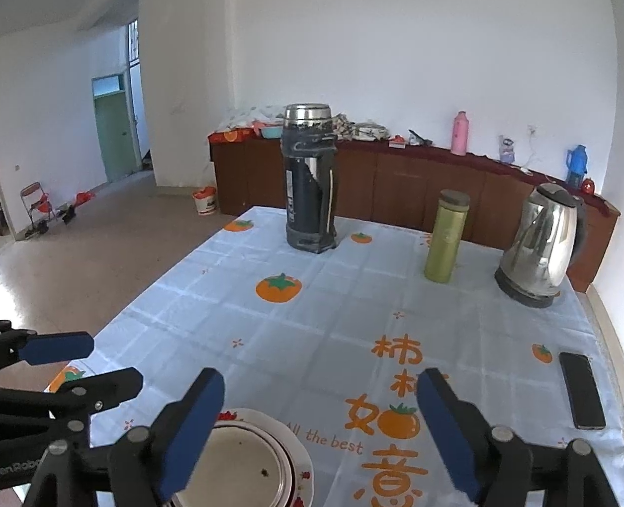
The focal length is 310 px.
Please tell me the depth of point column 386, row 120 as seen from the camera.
~241.9 cm
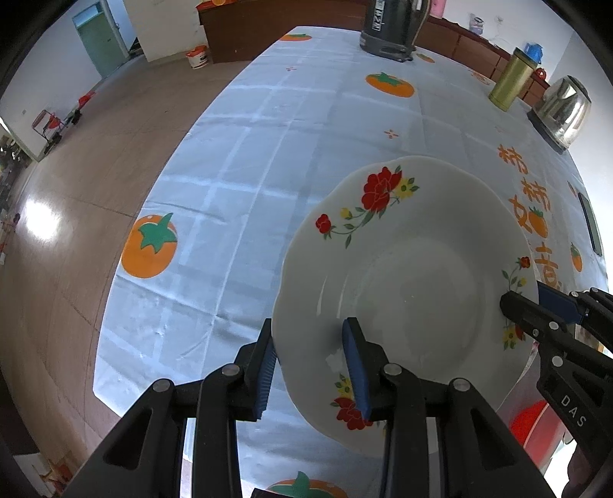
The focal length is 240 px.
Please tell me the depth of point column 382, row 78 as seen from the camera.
~31.9 cm
